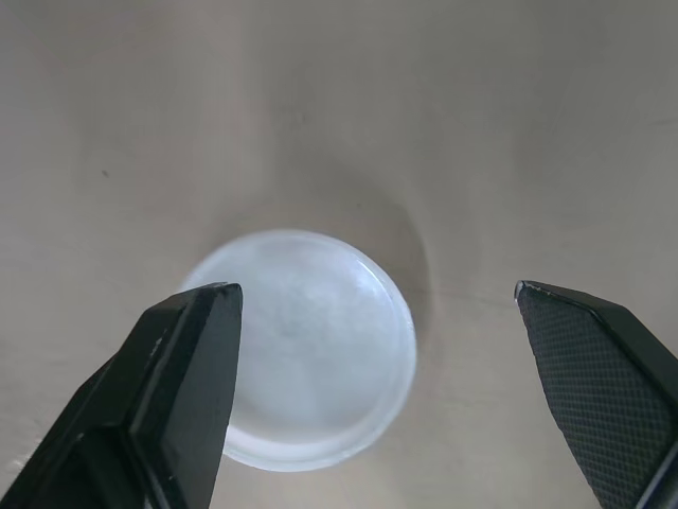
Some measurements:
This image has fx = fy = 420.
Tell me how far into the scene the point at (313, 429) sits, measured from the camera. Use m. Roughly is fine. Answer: I'd say 0.12 metres.
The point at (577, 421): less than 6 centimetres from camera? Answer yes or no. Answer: no
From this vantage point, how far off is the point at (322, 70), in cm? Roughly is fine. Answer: 12 centimetres or so.
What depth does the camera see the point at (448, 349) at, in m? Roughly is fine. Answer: Approximately 0.13 metres.
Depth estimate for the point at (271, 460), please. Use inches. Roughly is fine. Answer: Roughly 5 inches from the viewpoint.
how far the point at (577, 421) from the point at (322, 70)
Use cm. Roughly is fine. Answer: Approximately 11 centimetres.
